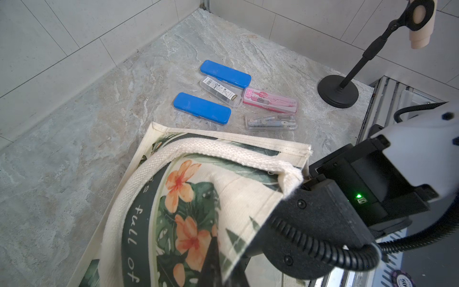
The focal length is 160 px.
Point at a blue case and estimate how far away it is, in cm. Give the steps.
Position in the image: (198, 107)
Edges: (175, 99), (229, 117)
Apparent span = √((229 − 175)² + (117 − 99)²) = 57 px
Real span ≈ 15.8 cm
Depth = focal length × real span ÷ apparent span = 160 × 15.8 ÷ 57 = 44.4 cm
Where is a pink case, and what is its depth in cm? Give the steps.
Position in the image: (265, 100)
Edges: (243, 94), (297, 108)
Apparent span = √((297 − 243)² + (108 − 94)²) = 56 px
Real span ≈ 15.7 cm
Depth = focal length × real span ÷ apparent span = 160 × 15.7 ÷ 56 = 44.9 cm
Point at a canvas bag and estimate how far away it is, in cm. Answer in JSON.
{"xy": [176, 193], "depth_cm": 13.5}
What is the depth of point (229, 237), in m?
0.079
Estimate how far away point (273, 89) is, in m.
0.494
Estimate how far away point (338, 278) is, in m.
0.301
